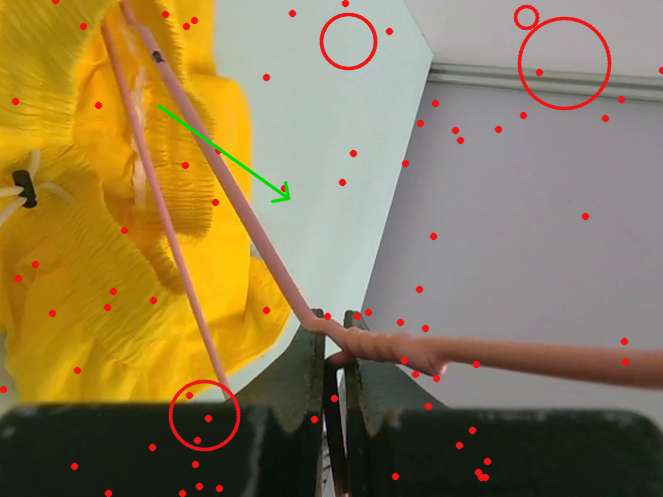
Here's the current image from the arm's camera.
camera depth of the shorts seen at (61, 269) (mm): 280
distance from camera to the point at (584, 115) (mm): 775
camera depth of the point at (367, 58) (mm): 652
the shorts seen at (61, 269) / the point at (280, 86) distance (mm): 317
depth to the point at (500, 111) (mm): 843
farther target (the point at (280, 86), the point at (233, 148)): point at (280, 86)
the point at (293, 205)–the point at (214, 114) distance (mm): 243
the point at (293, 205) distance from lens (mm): 587
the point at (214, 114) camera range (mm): 352
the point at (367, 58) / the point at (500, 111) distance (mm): 319
